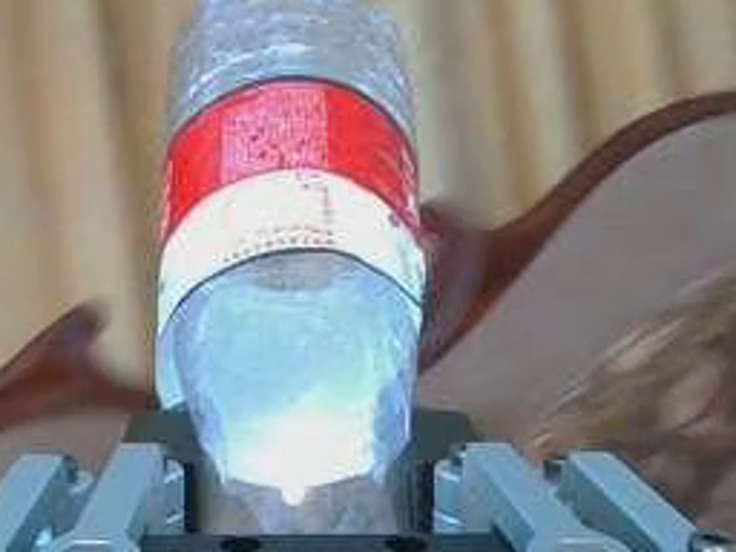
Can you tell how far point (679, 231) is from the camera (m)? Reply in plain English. Measured from the camera, point (679, 231) is 1.78 m away.
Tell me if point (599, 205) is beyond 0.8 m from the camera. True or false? True
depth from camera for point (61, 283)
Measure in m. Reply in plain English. The distance between the lens and point (61, 283) is 2.18 m.
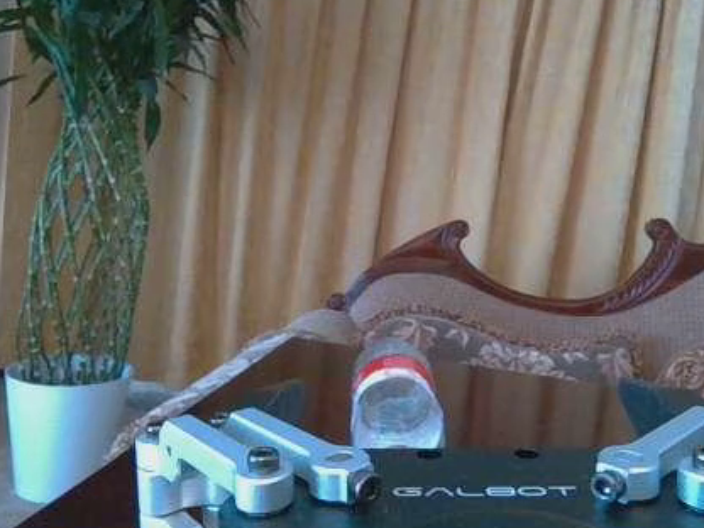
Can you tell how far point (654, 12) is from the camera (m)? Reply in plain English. Measured from the camera, point (654, 12) is 2.14 m away.
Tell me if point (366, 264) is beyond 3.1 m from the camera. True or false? False
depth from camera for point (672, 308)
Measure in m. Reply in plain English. The distance between the lens and point (672, 308) is 1.72 m.
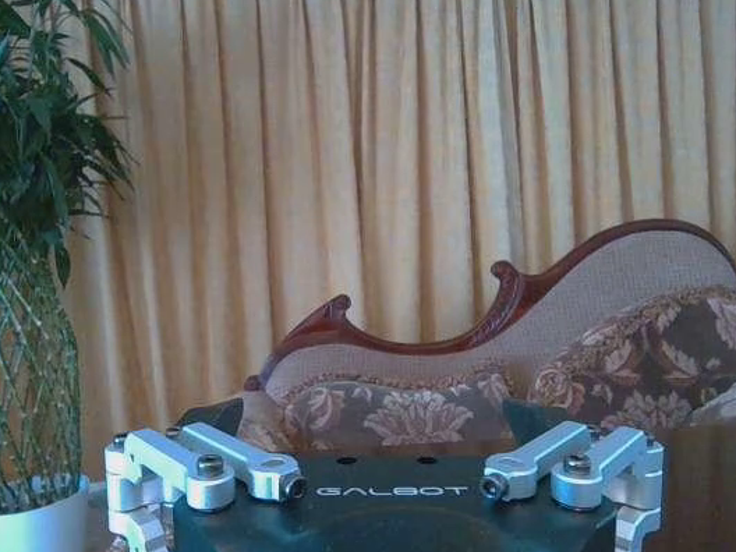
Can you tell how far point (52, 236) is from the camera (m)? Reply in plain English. Measured from the camera, point (52, 236) is 1.68 m away.
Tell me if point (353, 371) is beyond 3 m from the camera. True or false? False
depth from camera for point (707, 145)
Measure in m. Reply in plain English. The distance between the lens and point (707, 145) is 2.41 m.
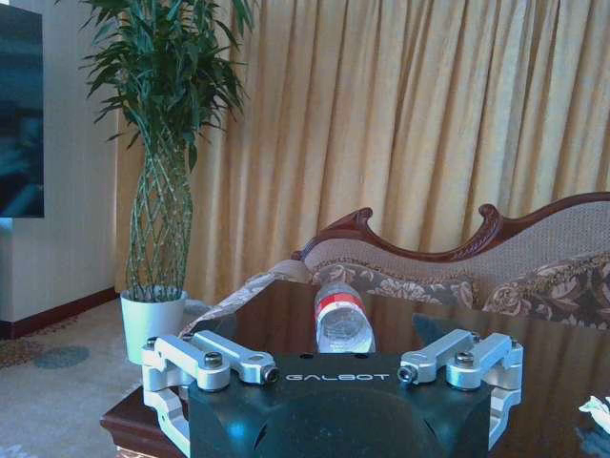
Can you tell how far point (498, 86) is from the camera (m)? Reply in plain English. Measured from the camera, point (498, 86) is 2.10 m away.
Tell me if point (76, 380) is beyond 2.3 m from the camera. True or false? False
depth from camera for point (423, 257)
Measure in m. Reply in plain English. The distance between the lens and point (423, 257) is 1.77 m.
